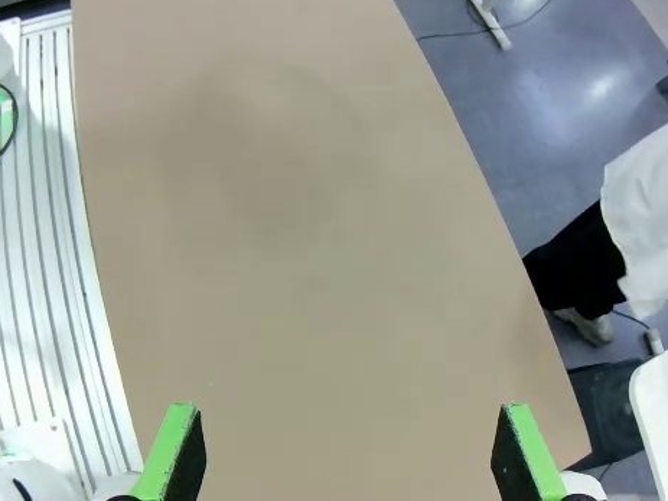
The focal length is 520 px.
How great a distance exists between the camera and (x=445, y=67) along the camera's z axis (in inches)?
86.29

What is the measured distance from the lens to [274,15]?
0.86m

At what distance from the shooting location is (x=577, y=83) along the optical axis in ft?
7.92

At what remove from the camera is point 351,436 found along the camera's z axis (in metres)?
0.62

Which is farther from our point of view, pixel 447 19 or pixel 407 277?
pixel 447 19

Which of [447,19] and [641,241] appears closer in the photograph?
[641,241]

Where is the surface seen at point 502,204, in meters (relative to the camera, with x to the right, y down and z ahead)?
(0.655, -0.184, 1.957)

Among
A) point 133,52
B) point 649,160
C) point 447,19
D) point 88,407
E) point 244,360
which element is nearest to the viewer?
point 244,360

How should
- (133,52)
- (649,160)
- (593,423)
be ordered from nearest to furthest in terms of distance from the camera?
(133,52), (649,160), (593,423)

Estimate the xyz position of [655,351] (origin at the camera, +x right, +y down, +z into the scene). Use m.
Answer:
(1.333, 0.400, 1.847)

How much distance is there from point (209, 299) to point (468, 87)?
6.153 ft

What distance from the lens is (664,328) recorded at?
6.365ft

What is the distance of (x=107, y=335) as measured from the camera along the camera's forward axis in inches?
28.46

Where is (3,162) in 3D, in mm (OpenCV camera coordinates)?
(-581, -163, 785)

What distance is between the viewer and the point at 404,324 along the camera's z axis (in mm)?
691

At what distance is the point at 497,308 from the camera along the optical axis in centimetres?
73.6

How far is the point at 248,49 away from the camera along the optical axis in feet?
2.67

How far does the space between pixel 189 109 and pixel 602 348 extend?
1759mm

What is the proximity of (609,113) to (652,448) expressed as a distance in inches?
85.46

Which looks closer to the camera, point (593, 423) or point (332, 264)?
point (332, 264)

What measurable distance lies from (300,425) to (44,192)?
0.57 metres

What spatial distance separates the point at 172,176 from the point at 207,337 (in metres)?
0.23

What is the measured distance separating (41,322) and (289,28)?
2.074 ft
